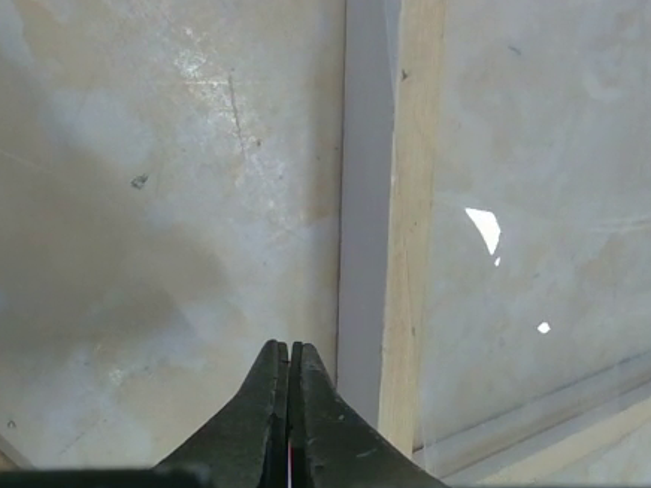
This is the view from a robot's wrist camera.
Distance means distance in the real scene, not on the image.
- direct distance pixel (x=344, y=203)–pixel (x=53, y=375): 4 inches.
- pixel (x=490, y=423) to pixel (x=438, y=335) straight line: 2 inches.
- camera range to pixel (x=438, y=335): 9 inches.
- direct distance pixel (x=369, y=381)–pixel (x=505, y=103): 4 inches.
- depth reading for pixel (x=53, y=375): 6 inches.
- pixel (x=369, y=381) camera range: 8 inches.
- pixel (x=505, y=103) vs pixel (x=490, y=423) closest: Pixel (x=505, y=103).
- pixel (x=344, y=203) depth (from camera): 7 inches.
